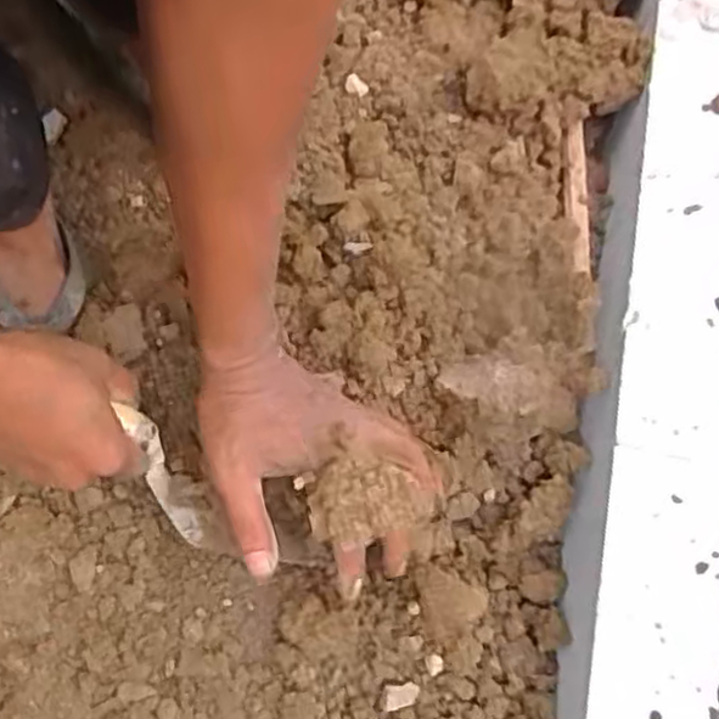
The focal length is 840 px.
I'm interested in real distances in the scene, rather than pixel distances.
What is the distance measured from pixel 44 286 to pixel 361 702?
338 millimetres

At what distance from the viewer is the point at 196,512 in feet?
1.663

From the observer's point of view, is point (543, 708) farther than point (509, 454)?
No

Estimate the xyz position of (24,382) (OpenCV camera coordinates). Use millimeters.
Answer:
(-174, 12, 418)

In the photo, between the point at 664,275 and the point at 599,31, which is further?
the point at 599,31

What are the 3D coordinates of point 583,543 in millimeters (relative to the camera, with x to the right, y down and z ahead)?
(143, 123, 566)

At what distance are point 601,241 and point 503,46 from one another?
0.160 m

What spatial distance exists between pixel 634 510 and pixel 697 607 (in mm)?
67

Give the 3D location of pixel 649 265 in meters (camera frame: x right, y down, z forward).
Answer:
(0.193, -0.059, 0.626)

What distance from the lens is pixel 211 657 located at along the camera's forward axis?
0.513 m

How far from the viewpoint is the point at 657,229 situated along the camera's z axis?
0.639 metres

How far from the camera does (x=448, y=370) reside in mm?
589

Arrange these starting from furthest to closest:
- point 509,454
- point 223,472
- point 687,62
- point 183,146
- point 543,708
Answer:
point 687,62
point 509,454
point 543,708
point 223,472
point 183,146

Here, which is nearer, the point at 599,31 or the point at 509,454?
the point at 509,454

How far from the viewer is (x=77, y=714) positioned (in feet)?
1.590

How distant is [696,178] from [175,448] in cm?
41.9

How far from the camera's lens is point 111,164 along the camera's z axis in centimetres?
62.1

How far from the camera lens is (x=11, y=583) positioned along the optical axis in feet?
1.602

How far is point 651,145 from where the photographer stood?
0.667 metres

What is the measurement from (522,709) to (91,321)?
367 mm

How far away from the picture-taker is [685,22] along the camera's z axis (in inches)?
28.19

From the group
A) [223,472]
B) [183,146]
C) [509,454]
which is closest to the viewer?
[183,146]

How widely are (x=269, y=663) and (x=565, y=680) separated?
7.37 inches
